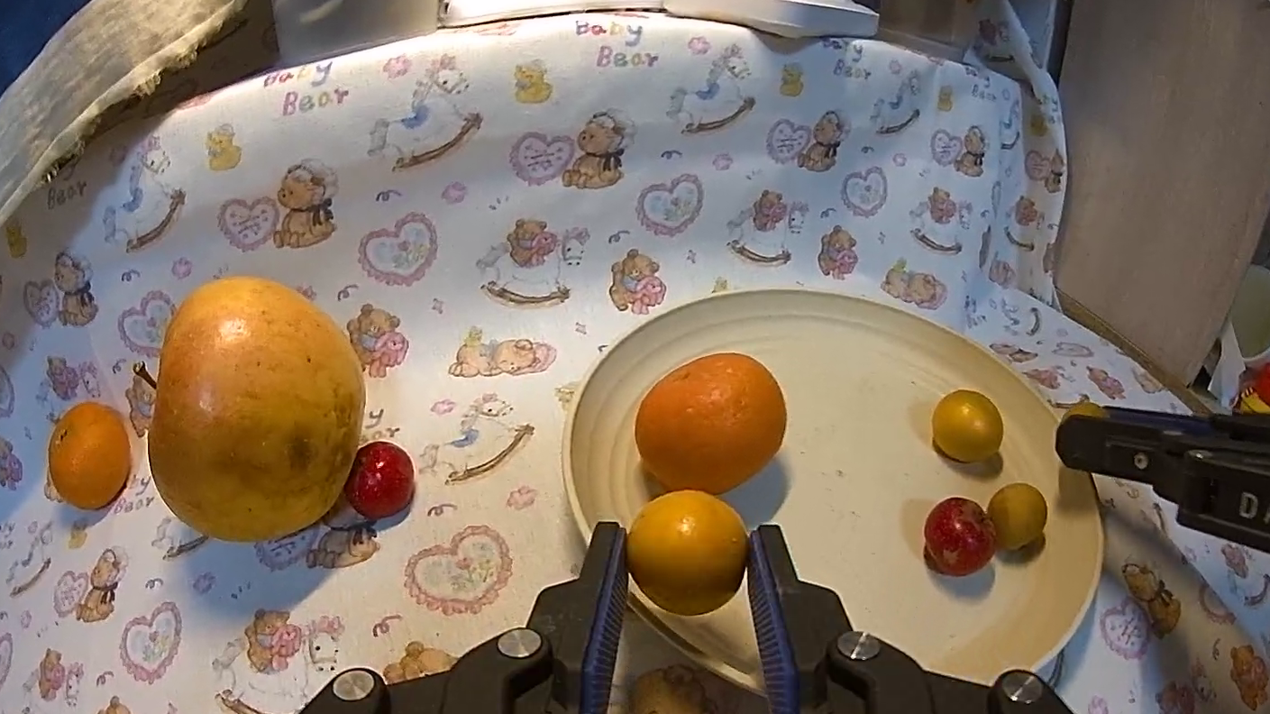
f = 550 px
1. Which side edge of the image is the plate at (856, 476) close to, right or left?
right
2. Should someone behind the camera, looking the same way, grab the plate at (856, 476) with their right or left hand if they want to reach across their body?
left
